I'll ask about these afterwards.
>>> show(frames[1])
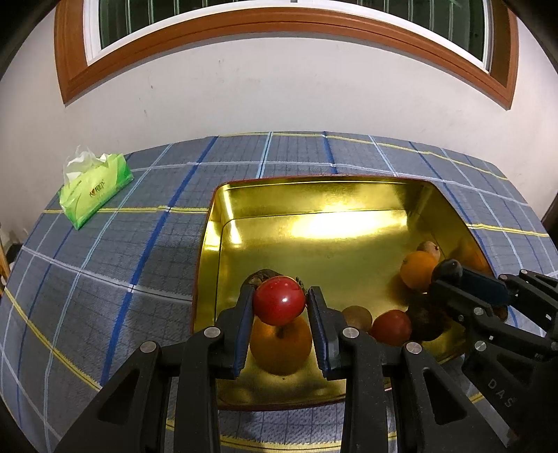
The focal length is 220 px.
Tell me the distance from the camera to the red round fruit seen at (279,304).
Roughly 10.3 centimeters from the viewpoint.

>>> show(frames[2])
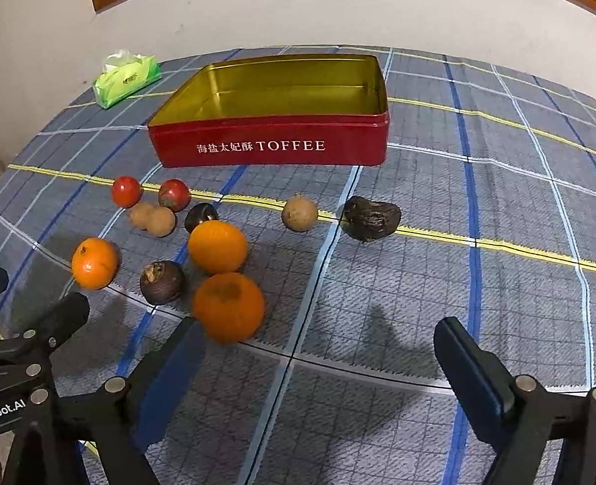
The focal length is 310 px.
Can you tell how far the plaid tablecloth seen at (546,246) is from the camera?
I'd estimate 18.7 centimeters.

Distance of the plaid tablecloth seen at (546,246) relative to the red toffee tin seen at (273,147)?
About 24.9 centimeters apart.

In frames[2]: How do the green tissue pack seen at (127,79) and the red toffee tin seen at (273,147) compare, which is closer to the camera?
Closer: the red toffee tin

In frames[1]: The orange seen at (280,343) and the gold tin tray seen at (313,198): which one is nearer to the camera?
That would be the orange.

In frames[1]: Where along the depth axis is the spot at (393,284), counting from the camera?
It's about 17.1 centimeters away.

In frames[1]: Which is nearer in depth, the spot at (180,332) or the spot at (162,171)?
The spot at (180,332) is nearer.

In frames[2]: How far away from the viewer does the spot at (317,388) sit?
The spot at (317,388) sits about 15.4 centimeters away.

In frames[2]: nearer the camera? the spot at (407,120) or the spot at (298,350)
The spot at (298,350).

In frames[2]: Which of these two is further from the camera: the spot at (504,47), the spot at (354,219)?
The spot at (504,47) is further away.

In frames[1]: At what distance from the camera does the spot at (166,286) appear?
Roughly 17.2 centimeters.

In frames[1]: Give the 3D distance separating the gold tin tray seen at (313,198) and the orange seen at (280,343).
Approximately 14.4 centimeters.

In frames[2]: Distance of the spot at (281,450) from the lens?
The spot at (281,450) sits about 13.4 centimeters away.

